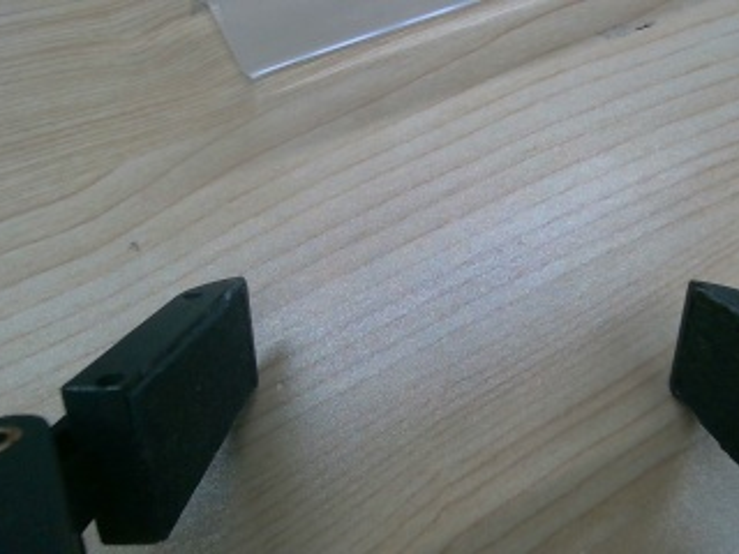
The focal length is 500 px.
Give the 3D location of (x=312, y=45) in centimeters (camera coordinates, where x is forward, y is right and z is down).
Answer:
(19.2, -2.1, -8.8)

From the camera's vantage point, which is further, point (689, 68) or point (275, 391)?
point (689, 68)

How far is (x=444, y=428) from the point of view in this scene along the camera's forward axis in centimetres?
13.0

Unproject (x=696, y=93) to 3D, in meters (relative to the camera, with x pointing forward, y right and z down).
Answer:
(0.177, 0.123, -0.069)

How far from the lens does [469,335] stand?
14.2cm

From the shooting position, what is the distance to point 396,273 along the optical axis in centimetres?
15.2

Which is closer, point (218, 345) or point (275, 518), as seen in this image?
point (218, 345)

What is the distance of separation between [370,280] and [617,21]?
151 mm

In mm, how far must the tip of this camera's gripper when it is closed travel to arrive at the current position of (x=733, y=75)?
163

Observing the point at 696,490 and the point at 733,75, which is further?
the point at 733,75

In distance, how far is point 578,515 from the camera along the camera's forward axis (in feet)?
0.39

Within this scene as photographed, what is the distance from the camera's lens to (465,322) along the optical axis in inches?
5.65

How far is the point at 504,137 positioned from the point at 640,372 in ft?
0.29

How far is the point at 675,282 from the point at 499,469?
80mm

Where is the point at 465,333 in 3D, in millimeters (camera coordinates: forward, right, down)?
(142, 28, 16)

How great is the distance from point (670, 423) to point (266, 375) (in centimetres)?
10.9

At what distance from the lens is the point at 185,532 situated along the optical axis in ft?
0.36

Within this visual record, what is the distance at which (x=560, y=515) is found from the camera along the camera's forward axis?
11.9cm

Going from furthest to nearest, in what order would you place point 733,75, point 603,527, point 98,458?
point 733,75, point 603,527, point 98,458

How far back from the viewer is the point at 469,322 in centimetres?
14.4

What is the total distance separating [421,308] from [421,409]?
3.0 centimetres

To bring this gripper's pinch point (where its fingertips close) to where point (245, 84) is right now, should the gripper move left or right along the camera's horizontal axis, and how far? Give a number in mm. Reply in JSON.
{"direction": "left", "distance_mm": 65}

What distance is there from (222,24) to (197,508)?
0.17 metres

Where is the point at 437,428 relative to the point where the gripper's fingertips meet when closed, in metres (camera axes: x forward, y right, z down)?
(0.018, -0.002, 0.032)

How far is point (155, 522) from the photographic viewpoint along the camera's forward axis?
71mm

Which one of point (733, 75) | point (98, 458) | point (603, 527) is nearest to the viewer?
point (98, 458)

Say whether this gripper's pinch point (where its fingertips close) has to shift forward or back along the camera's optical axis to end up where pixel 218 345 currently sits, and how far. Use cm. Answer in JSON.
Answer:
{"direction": "back", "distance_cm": 2.5}
